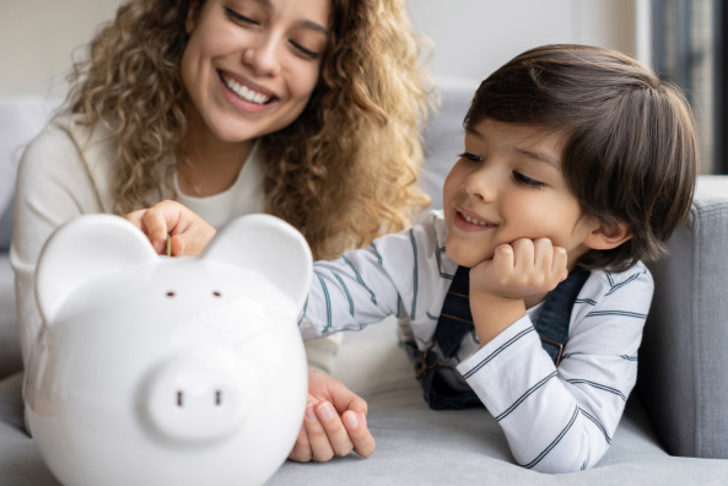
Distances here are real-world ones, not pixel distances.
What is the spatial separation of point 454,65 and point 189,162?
2.36 m

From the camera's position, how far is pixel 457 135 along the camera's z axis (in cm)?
182

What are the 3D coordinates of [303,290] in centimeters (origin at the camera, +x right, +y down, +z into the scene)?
(-5, 4, 71)

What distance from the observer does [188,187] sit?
4.72 feet

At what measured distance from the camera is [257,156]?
1.49 metres

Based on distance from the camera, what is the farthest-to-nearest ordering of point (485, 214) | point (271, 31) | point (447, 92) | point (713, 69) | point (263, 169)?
point (713, 69) → point (447, 92) → point (263, 169) → point (271, 31) → point (485, 214)

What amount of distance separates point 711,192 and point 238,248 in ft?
2.13

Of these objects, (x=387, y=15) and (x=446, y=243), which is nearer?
(x=446, y=243)

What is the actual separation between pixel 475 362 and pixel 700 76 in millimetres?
2080

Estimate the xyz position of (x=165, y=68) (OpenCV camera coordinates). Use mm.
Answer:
(-340, -299, 1393)

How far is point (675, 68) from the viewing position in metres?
2.87

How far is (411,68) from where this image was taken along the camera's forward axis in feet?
4.85

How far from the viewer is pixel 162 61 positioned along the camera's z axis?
4.55ft

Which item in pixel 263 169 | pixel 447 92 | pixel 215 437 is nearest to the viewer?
pixel 215 437

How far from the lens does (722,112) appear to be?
2.44 meters

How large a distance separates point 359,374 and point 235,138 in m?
0.43

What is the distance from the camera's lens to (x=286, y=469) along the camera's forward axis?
871 mm

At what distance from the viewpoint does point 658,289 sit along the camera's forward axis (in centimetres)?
111

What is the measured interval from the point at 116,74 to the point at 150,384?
0.94m

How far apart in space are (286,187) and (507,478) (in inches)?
30.2

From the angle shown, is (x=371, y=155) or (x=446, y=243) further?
(x=371, y=155)

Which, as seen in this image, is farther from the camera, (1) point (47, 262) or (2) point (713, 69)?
(2) point (713, 69)

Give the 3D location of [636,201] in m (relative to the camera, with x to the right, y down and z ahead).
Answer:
(0.32, -0.05, 0.97)
